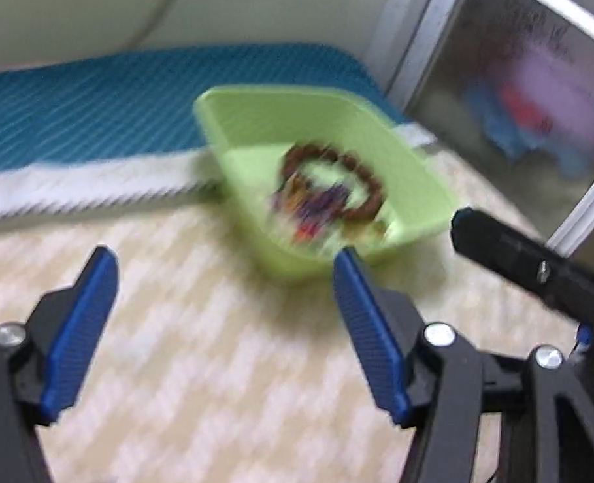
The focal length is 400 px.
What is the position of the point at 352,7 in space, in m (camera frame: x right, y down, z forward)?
(0.092, -0.325, 0.502)

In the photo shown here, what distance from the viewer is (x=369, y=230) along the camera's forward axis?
1.008 feet

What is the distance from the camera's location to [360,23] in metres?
0.539

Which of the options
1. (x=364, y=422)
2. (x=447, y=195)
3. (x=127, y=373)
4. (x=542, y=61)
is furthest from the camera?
(x=542, y=61)

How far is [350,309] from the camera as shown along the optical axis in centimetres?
10.7

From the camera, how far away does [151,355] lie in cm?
19.1

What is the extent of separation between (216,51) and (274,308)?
1.037 feet

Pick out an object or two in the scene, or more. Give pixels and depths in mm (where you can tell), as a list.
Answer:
- patterned mat (219,400): 190 mm
- green tray (238,119): 311 mm
- brown bead bracelet (333,182)
- teal mat (88,113): 296 mm

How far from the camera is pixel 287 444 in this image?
18.7cm

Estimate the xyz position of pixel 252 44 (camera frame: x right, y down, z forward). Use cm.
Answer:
(-4.9, -23.7, 44.5)

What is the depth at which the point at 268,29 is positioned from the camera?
1.461 feet

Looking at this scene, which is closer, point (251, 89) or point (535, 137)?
point (251, 89)

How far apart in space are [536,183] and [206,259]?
53.0cm

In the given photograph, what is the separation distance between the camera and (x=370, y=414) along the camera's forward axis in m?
0.214

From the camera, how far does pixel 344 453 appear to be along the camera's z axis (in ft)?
0.635

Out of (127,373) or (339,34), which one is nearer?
(127,373)

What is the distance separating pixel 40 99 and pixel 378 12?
19.63 inches

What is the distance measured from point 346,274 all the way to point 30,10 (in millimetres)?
354
